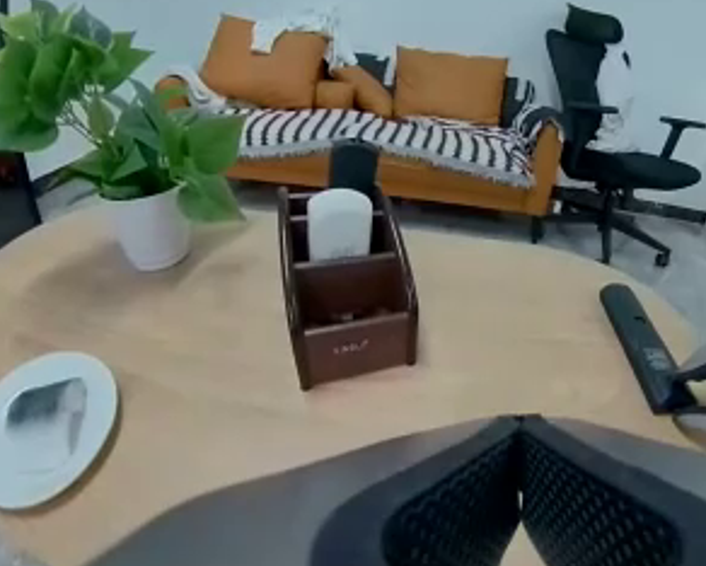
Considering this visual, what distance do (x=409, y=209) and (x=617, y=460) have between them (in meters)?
1.670

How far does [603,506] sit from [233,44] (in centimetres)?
190.9

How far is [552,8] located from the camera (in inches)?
51.41

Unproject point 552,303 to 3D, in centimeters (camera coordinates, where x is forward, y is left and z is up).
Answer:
(39.3, -23.3, -3.0)

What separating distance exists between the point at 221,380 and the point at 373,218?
0.199 m

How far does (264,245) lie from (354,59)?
5.251 feet

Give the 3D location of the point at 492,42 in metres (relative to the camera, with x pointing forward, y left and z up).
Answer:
(1.502, -0.601, 1.211)

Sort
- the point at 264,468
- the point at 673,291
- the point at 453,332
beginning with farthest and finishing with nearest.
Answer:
the point at 673,291 → the point at 453,332 → the point at 264,468

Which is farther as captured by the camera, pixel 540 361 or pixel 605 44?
pixel 605 44

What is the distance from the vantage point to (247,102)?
5.281 ft

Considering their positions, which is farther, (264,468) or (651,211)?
(651,211)

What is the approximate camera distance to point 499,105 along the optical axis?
1525 mm

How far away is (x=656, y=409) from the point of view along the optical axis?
24.5 cm

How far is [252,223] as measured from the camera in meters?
0.584

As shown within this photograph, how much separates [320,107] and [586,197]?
54.84 inches

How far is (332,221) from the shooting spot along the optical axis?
307mm

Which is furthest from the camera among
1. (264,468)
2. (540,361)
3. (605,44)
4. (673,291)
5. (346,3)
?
(346,3)

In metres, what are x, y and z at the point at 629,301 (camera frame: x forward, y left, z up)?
(0.348, -0.320, -0.030)

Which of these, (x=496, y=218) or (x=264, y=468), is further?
(x=496, y=218)

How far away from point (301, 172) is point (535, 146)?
3.037 ft

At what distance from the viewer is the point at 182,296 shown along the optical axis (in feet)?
1.442

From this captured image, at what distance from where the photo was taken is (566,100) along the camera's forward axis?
4.167 feet

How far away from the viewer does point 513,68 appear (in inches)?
60.40
